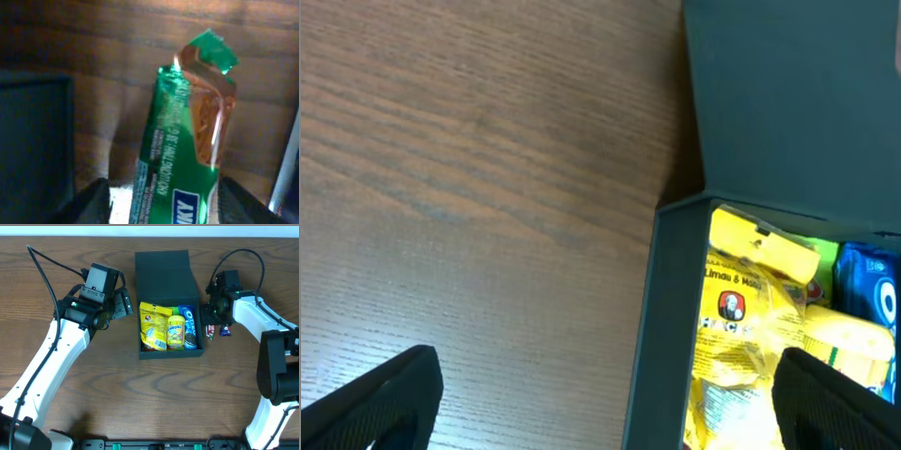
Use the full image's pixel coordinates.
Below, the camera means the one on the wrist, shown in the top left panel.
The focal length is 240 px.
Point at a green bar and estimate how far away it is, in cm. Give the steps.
Location: (181, 139)
Edge pixels: (144, 131), (221, 147)
Span in pixels = sqrt((221 - 144)**2 + (147 - 131)**2) = 79 px
Real span ~ 2.2 cm
Depth = focal length * real span / span in pixels = 240 * 2.2 / 79 = 6.7 cm
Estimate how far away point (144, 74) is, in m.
0.094
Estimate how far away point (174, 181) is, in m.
0.068
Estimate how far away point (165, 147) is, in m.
0.067
